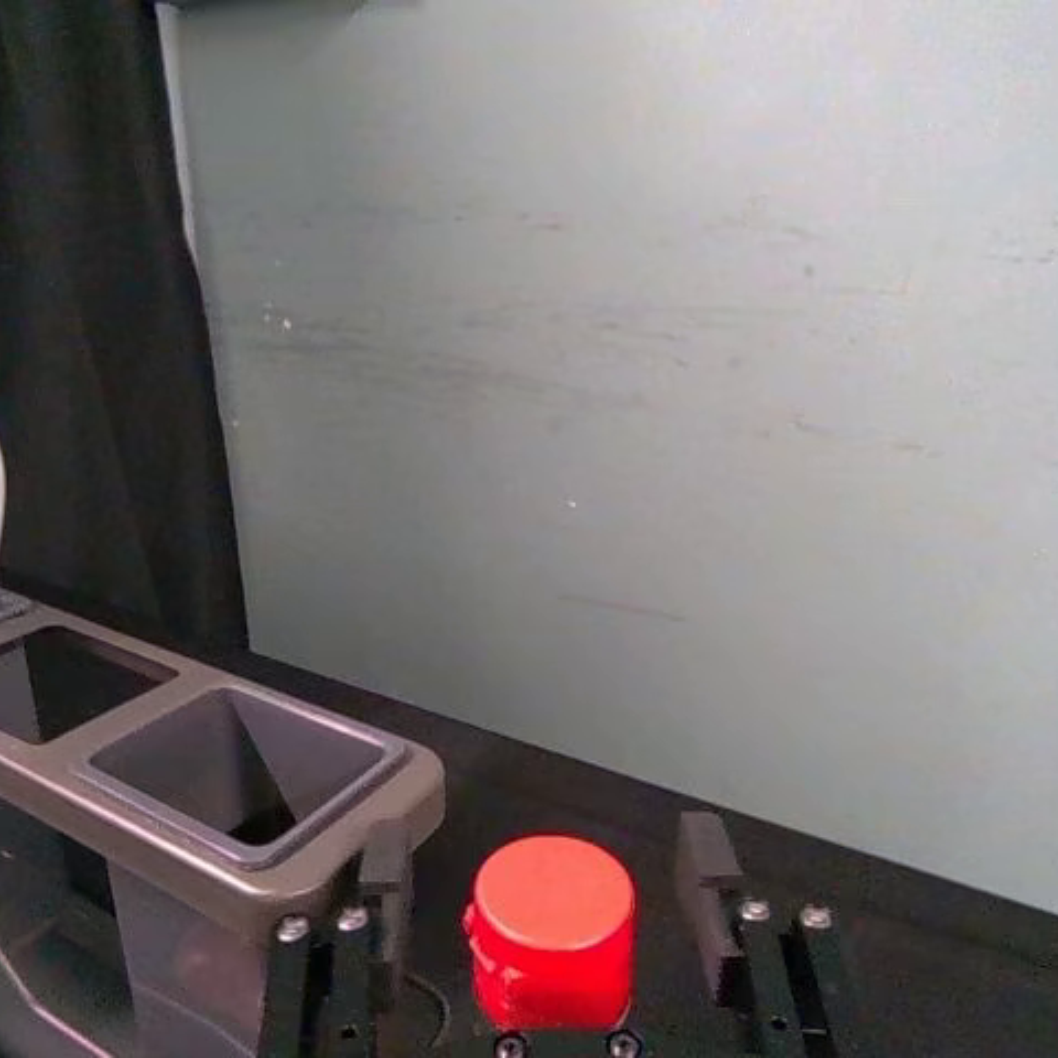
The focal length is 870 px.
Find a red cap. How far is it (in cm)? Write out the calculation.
Pixel: (552, 933)
Edges: (469, 941), (636, 927)
Apparent size = √((636 − 469)² + (941 − 927)²) = 168 px
Actual size ≈ 2.9 cm
Depth = focal length × actual size / apparent size = 870 × 2.9 / 168 = 15.0 cm
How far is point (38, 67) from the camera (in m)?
0.773
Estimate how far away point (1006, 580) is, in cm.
62.3
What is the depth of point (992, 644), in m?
0.641
